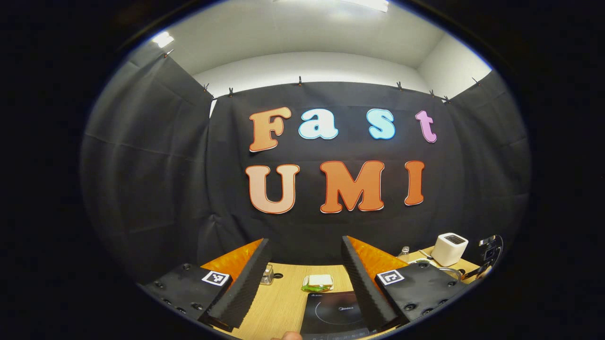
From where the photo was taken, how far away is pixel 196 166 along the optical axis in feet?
2.43

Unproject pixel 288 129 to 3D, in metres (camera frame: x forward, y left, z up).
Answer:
(0.795, 0.077, 0.268)

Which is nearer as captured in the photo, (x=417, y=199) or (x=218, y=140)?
(x=417, y=199)

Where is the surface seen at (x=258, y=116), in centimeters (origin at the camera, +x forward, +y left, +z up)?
(83.2, 26.5, 38.0)

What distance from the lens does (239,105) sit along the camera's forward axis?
0.86m

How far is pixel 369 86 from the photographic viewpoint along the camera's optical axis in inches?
28.55

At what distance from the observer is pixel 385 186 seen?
69.8 centimetres

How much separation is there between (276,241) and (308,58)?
173.2cm

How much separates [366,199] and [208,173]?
0.94m

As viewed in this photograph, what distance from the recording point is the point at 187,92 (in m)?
0.60

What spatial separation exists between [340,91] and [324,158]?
19.01 inches

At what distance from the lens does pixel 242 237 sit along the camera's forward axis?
0.83 meters

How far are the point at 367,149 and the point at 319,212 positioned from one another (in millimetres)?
445

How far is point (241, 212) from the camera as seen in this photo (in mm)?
817

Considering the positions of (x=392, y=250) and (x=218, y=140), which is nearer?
(x=392, y=250)

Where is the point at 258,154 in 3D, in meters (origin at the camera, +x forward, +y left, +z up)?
(0.813, 0.241, 0.111)

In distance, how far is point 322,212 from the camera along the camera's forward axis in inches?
29.23

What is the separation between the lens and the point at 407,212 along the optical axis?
67.1cm

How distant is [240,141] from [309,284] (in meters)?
0.93

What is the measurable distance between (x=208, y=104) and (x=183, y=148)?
478mm
